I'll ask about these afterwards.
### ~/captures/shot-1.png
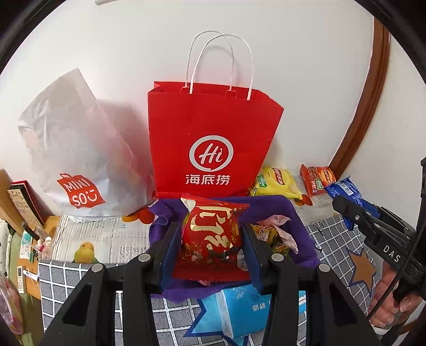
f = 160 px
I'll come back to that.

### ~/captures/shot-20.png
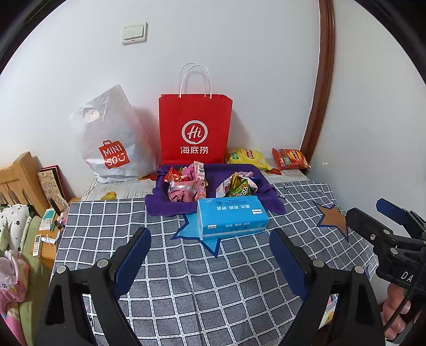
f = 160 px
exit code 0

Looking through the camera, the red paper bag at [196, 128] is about 50.9 centimeters away.
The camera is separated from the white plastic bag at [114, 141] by 42.7 centimeters.
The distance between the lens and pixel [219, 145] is 55.8 centimeters.
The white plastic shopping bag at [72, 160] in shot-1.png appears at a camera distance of 19.0 centimeters.
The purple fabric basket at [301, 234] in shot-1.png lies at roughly 33.8 centimeters from the camera.
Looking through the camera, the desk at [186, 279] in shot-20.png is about 27.3 centimeters away.
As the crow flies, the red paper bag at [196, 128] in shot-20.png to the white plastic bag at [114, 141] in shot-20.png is 26.4 centimeters.
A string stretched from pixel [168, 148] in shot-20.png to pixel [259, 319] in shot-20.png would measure 54.5 centimeters.
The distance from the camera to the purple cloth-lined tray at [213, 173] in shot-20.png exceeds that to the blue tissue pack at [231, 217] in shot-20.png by 24.0 centimeters.
